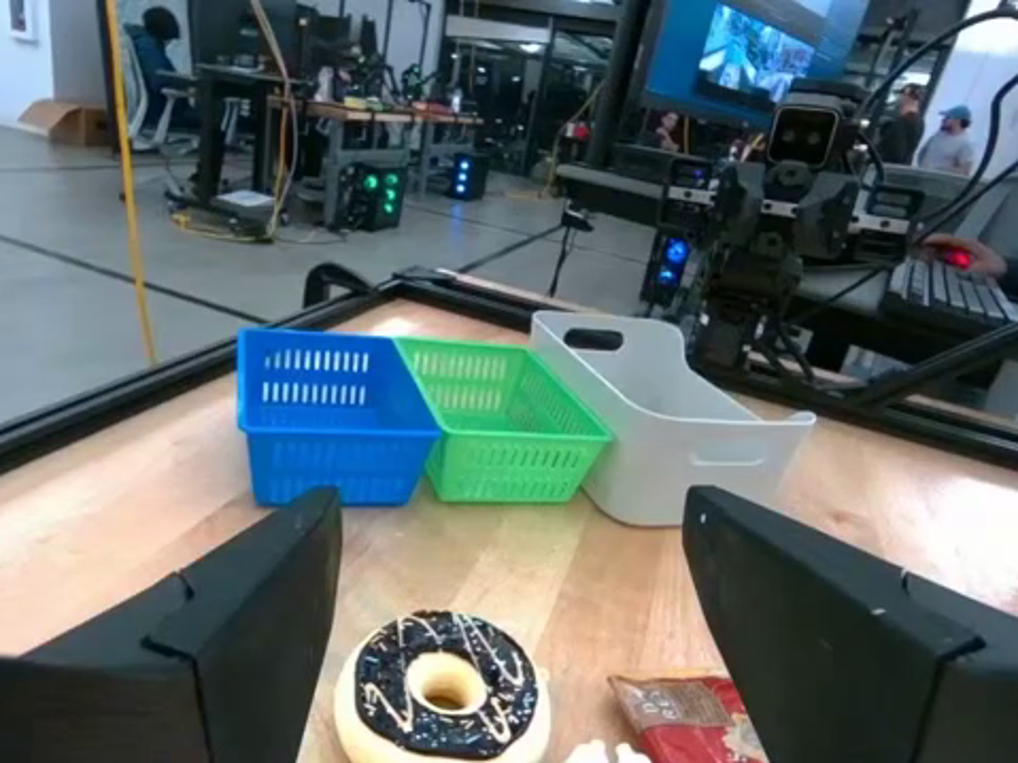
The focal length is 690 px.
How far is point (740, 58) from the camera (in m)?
1.225
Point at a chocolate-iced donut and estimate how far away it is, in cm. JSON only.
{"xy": [438, 698], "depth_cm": 26.0}
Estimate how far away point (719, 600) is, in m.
0.094
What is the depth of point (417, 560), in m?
0.372
